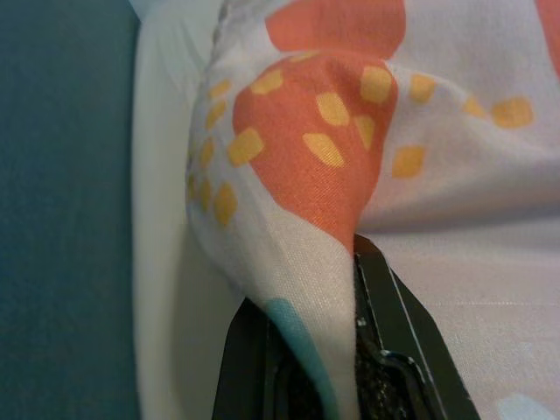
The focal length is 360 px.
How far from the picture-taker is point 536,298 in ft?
0.33

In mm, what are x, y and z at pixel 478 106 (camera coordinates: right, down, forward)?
(53, -30, 101)

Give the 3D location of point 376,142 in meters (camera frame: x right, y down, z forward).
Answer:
(0.023, -0.018, 0.093)

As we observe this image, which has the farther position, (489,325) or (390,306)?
(489,325)

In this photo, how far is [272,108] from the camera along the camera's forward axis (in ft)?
0.26

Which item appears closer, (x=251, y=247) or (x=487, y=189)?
(x=251, y=247)

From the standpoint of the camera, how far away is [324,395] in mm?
60

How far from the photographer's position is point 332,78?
88mm

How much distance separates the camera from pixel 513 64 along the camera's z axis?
0.332ft

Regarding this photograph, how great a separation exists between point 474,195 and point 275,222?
0.07m

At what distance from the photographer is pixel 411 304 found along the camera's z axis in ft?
0.22

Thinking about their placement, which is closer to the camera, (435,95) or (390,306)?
(390,306)

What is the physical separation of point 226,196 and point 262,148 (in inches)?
0.50

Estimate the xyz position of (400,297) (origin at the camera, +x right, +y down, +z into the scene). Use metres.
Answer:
(0.021, 0.016, 0.068)

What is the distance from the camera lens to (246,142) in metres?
0.08

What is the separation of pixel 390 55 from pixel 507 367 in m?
0.09

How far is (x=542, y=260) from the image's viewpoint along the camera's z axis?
0.10 m

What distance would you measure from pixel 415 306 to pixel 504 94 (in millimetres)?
72

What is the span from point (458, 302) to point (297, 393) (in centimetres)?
6.0

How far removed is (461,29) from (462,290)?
76 millimetres

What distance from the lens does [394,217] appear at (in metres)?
0.10
